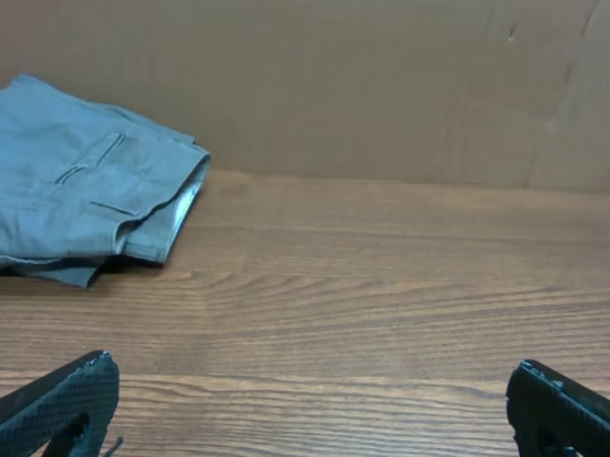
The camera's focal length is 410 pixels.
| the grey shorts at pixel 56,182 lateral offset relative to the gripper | 10.0in left |
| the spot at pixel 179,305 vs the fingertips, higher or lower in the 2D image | higher |
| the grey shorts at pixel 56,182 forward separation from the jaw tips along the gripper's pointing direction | 12.1in |
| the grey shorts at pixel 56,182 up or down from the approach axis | down |
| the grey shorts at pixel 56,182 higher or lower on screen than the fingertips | higher |
